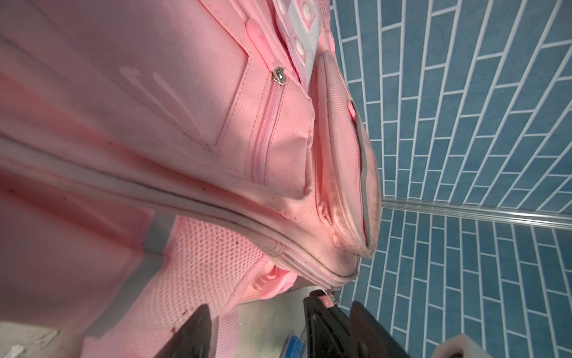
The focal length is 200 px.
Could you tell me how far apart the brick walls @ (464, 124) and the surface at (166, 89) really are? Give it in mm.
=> 666mm
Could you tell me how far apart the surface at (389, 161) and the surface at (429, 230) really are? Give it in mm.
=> 288mm
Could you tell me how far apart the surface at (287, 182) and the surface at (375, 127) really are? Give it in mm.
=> 566mm
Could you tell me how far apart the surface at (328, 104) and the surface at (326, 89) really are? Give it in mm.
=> 20mm
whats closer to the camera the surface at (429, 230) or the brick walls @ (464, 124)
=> the brick walls @ (464, 124)
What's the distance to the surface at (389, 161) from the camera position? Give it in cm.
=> 68.5cm
